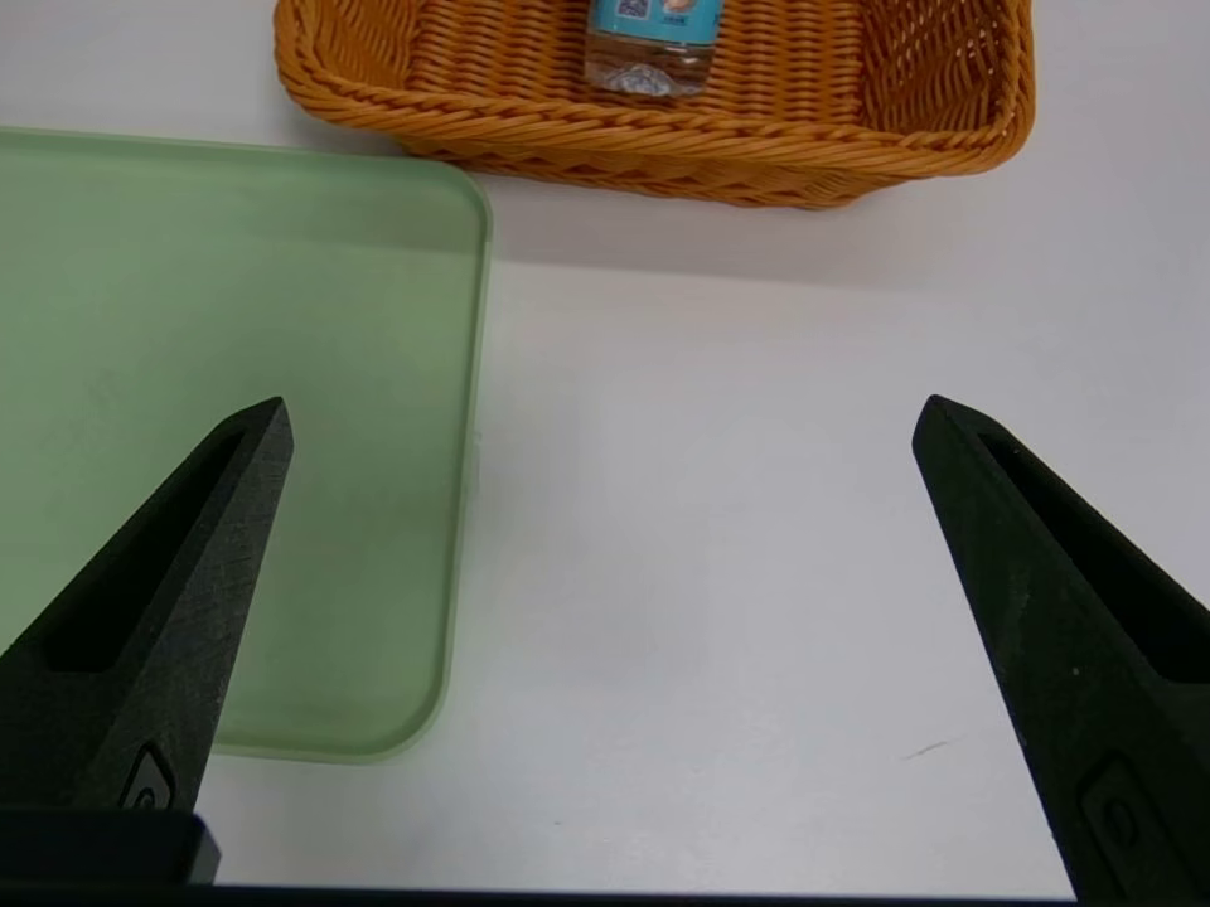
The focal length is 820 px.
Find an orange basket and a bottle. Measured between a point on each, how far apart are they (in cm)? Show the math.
Orange basket: at (867, 96), depth ≈ 39.3 cm
Bottle: at (654, 61), depth ≈ 35.6 cm
Offset across the image ≈ 10.9 cm
Depth offset = 39.3 - 35.6 = 3.7 cm
Straight-line distance = √(offset across the image² + depth offset²) = √(10.9² + 3.7²) = 11.5 cm
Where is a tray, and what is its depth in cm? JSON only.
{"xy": [22, 297], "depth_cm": 37.3}
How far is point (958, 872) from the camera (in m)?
0.32
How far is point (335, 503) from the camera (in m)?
0.35
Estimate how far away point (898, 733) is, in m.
0.33
